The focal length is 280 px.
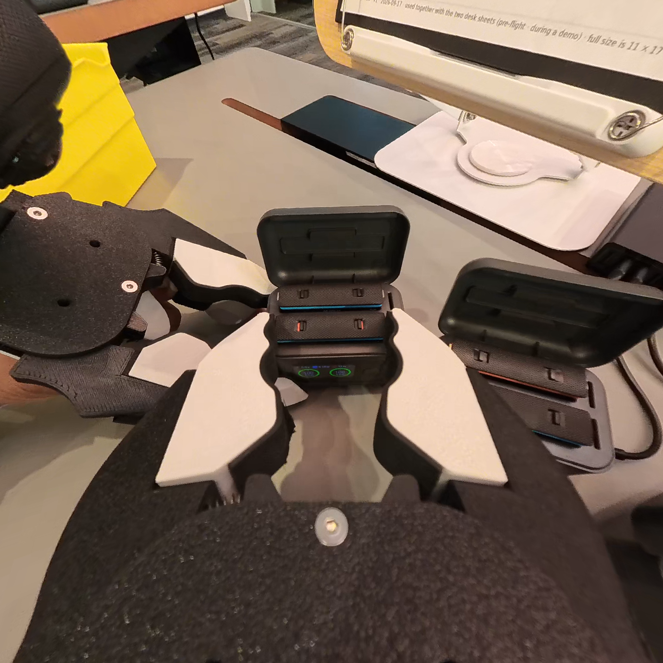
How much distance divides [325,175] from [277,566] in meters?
0.333

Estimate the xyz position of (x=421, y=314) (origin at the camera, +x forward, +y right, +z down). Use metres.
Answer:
(0.208, 0.067, -0.013)

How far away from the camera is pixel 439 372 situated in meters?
0.089

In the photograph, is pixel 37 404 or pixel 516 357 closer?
pixel 516 357

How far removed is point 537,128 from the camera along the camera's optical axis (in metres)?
0.157

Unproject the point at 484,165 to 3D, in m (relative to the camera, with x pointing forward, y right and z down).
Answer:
(0.276, 0.152, -0.164)

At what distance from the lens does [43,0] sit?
35.5 cm

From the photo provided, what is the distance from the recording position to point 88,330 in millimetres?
109

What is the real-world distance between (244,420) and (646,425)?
8.84 inches

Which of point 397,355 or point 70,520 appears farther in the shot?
point 397,355

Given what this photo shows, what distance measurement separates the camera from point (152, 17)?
42.1cm

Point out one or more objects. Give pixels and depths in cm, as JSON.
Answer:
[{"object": "raised lid", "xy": [333, 244], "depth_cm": 14.9}, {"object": "open charger", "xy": [332, 373], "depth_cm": 15.6}]

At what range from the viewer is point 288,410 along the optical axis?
0.580ft

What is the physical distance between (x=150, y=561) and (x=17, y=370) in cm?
9.9

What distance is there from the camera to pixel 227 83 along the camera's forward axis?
0.447 m

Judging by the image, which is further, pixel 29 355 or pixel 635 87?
pixel 635 87

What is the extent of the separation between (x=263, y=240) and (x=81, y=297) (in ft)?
0.264

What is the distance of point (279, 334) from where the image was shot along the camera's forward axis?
141 millimetres
